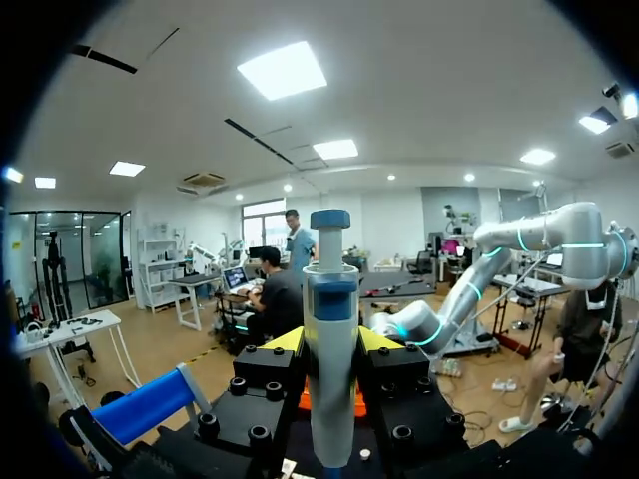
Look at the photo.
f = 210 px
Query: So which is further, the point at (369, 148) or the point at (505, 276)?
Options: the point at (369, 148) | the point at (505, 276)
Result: the point at (369, 148)
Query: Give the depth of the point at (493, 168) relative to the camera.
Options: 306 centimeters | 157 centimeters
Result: 306 centimeters
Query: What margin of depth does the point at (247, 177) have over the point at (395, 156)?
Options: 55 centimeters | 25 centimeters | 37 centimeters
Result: 55 centimeters
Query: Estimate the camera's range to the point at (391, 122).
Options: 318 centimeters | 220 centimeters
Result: 220 centimeters
